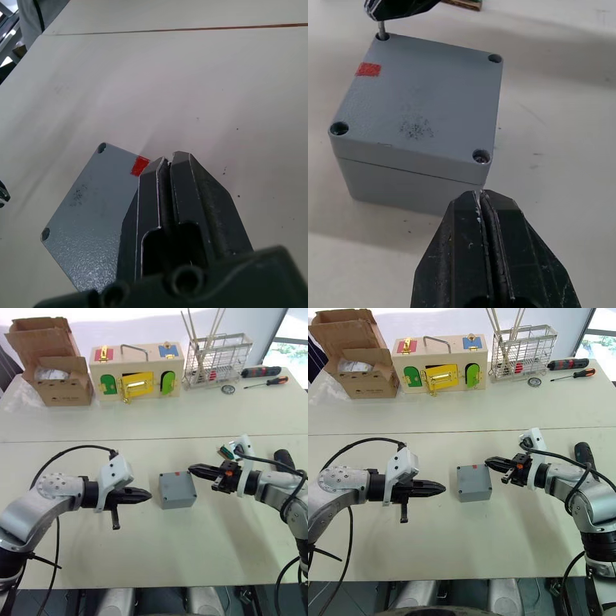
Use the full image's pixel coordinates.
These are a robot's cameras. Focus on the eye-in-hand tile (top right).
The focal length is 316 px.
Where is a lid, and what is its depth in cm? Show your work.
Position in the image: (420, 104)
Endpoints: (348, 92), (495, 121)
Span in the image = sqrt((495 - 348)^2 + (121 - 92)^2) = 150 px
Real span ≈ 7.0 cm
Depth = focal length * real span / span in the image = 316 * 7.0 / 150 = 14.7 cm
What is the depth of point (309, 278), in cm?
15.2
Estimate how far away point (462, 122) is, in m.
0.144
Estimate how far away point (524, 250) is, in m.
0.066
